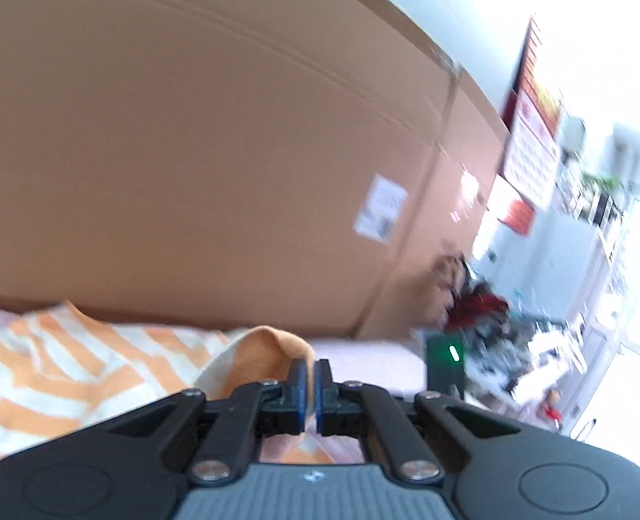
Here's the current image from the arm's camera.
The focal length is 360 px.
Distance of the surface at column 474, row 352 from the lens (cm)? roughly 68.9 cm
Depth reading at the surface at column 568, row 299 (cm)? roughly 98.2 cm
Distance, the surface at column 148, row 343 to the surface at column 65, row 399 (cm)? roughly 13.2 cm
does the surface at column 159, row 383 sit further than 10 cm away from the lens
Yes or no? yes
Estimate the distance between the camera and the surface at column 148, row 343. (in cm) roughly 35.6 cm
